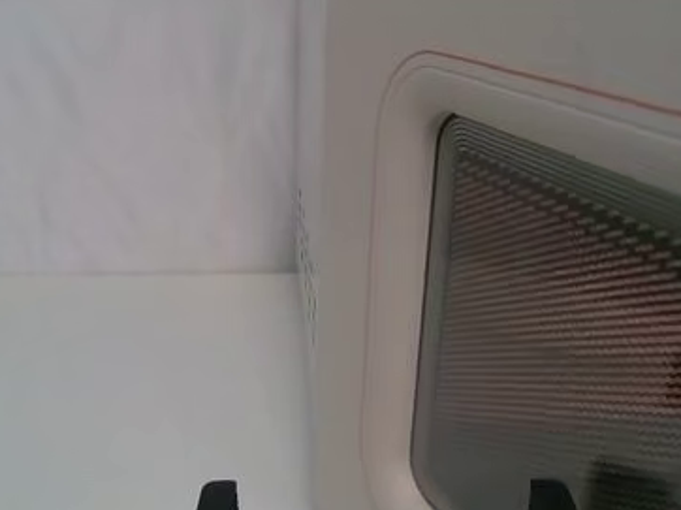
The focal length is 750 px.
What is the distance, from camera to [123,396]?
42.8 cm

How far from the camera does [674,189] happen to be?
132mm

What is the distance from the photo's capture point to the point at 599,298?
16.0cm

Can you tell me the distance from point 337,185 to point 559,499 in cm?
12.4

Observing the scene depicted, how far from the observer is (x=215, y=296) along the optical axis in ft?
1.780

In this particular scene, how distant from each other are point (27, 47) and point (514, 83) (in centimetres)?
42.3

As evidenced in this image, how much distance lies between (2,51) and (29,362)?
20.7cm

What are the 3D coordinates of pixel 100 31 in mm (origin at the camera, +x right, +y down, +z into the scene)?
(-159, -149, 494)

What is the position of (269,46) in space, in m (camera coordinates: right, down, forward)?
(-0.048, -0.143, 0.510)

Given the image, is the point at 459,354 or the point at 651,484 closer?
the point at 651,484

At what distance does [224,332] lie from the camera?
1.641ft

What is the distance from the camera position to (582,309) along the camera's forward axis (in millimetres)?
166

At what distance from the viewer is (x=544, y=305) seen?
17.7cm

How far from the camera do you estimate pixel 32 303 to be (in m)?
0.515

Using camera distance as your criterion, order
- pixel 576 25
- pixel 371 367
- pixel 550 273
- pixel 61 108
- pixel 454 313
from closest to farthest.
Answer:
pixel 576 25 < pixel 550 273 < pixel 454 313 < pixel 371 367 < pixel 61 108

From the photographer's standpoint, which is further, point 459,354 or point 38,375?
point 38,375

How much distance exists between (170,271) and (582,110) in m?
0.463

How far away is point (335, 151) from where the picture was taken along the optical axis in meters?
0.248

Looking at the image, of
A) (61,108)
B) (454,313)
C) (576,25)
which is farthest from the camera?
(61,108)

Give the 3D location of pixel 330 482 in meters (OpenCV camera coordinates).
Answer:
(-0.004, 0.092, 0.303)

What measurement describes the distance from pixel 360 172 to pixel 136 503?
21.3 cm

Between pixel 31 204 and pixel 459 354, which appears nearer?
pixel 459 354

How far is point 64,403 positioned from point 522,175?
0.329 meters
